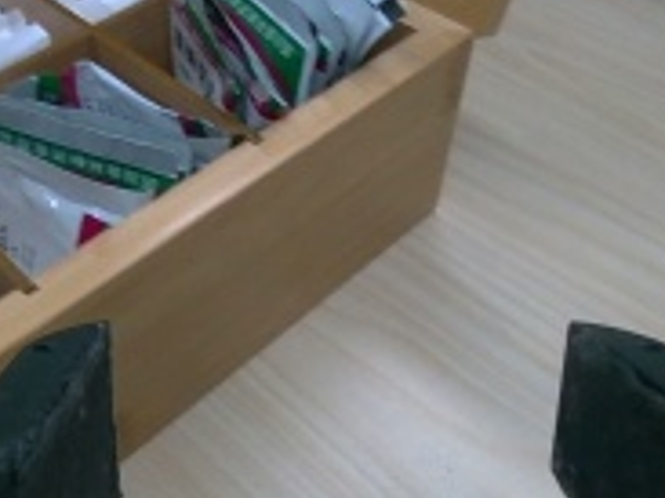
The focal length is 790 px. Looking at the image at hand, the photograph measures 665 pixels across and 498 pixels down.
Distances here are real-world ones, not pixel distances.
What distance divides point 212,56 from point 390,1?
5.1cm

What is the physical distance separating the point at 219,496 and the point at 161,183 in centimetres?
8.9

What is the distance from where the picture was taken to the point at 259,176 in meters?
0.198

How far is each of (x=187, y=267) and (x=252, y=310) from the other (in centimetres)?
4.2

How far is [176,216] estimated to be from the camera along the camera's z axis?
18.6 centimetres

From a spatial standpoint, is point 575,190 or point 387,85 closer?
point 387,85

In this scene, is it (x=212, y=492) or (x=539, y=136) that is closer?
(x=212, y=492)

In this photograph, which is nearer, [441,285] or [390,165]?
[390,165]

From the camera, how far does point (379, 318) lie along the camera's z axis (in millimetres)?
263

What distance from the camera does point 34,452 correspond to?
68mm

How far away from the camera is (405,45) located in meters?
0.236

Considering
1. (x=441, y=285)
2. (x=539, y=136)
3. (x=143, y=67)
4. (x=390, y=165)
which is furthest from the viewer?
(x=539, y=136)

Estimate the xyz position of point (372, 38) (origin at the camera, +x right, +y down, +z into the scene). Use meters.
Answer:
(0.010, -0.056, 0.220)

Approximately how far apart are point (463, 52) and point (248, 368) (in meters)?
0.116

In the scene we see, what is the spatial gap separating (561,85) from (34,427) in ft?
1.060

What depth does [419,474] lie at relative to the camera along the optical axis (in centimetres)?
22.6

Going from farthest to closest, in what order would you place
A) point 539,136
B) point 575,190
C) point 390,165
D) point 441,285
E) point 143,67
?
1. point 539,136
2. point 575,190
3. point 441,285
4. point 390,165
5. point 143,67

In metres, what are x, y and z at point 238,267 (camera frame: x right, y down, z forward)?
(-0.026, 0.005, 0.212)

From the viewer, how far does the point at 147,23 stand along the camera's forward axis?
0.249 m

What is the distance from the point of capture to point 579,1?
15.79 inches

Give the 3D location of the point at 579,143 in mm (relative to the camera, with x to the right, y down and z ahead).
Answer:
(98, -41, 330)

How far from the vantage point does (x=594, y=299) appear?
275mm

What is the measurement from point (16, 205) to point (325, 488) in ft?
0.378
